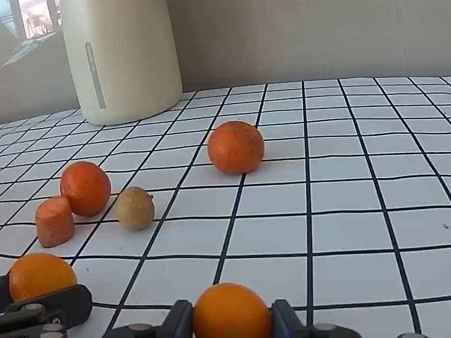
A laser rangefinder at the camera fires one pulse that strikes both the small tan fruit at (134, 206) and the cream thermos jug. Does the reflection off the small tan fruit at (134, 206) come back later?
no
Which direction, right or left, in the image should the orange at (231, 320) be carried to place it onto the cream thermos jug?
left
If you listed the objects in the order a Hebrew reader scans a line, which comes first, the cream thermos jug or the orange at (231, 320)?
the orange
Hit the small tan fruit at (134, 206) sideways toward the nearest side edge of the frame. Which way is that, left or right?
left
